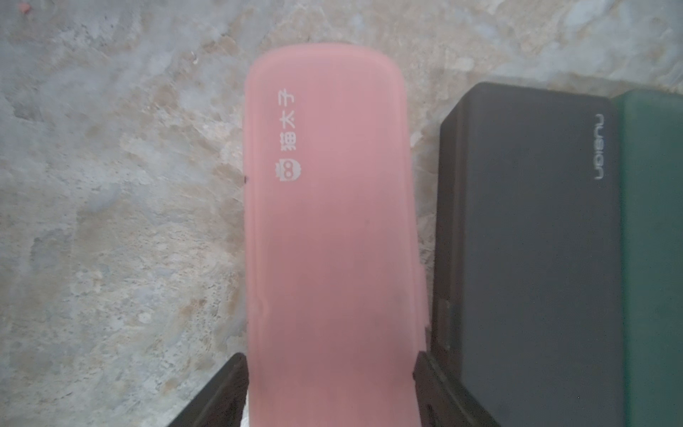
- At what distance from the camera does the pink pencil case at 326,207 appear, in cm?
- The depth is 10.3 centimeters.
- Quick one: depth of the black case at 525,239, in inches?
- The camera is 3.9 inches from the black case at 525,239.
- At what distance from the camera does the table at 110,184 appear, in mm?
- 118 millimeters.
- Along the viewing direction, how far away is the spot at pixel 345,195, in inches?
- I'd estimate 4.1 inches.
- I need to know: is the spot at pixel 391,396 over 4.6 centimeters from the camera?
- Yes
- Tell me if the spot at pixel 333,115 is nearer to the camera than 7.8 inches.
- Yes
